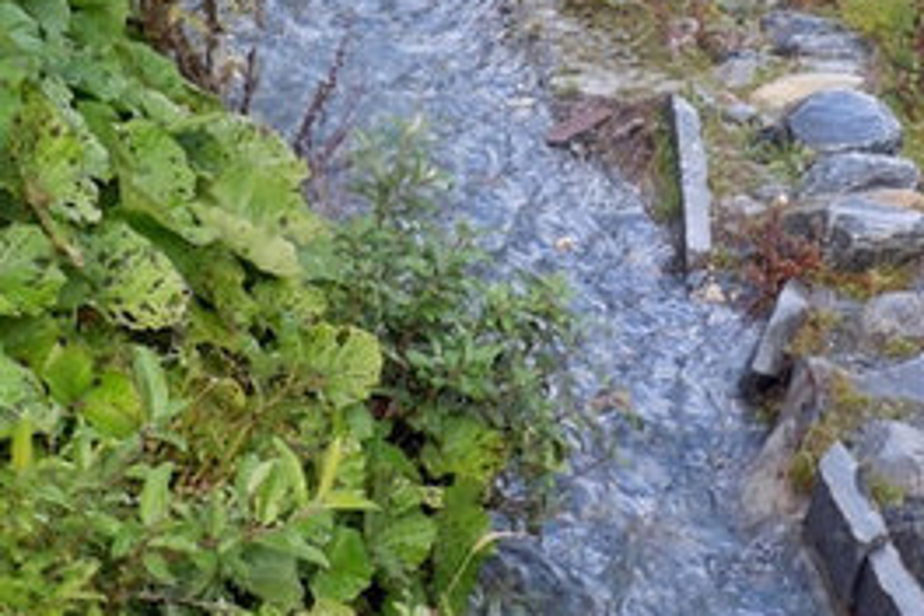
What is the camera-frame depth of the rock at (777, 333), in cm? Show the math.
Edges: (798, 282), (754, 398)
True span parallel to the image plane ≈ 42.3 cm
Span in pixels = √((798 − 754)² + (398 − 282)²) = 124 px
Focal length ≈ 1620 px
Depth = focal length × true span / span in pixels = 1620 × 42.3 / 124 = 552.6 cm
